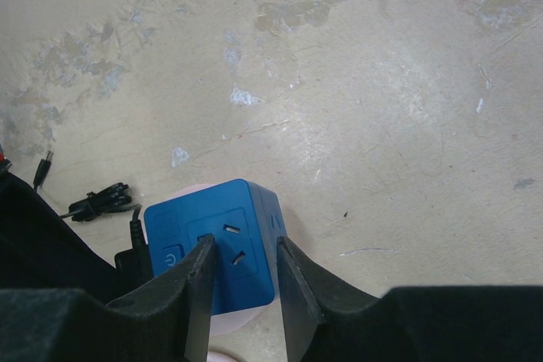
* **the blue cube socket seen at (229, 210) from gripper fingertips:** 17 millimetres
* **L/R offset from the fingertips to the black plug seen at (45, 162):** left by 198 millimetres
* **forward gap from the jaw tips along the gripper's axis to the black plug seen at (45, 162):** 152 millimetres
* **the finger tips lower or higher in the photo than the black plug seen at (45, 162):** lower
